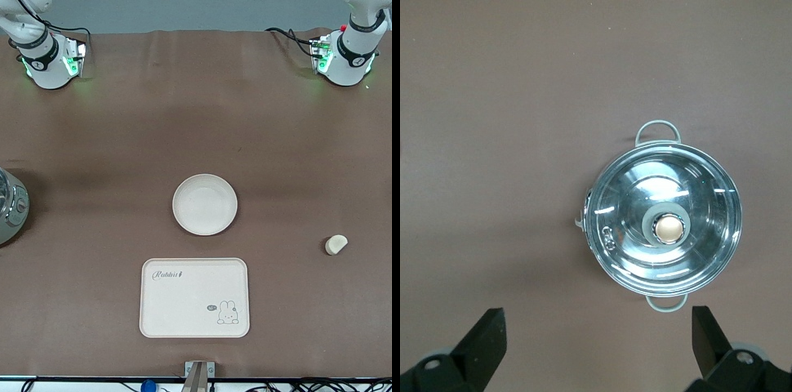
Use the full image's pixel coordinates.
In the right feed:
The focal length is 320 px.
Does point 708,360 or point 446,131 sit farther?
point 446,131

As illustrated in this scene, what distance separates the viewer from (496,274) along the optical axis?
0.643 m

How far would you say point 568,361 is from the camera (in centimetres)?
64.9

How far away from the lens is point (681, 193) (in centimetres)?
56.9

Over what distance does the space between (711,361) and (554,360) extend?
617 mm

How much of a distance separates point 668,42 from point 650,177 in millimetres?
254

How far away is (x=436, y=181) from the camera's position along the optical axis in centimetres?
63.6

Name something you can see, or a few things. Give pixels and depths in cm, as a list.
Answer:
- pot [660,225]: 43.2 cm

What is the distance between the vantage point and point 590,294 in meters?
0.633

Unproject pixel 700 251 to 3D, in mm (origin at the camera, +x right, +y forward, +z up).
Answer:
(179, 531, -95)

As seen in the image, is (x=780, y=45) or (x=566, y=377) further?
(x=566, y=377)

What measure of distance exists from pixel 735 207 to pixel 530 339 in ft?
1.564

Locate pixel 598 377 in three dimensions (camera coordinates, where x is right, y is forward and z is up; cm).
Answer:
(0.6, 64.7, -37.4)

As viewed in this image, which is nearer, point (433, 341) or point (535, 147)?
point (535, 147)

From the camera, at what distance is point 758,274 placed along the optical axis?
0.602m

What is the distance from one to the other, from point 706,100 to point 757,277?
1.187 feet

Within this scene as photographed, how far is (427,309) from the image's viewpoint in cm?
66.0

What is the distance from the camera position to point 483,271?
64.5 cm
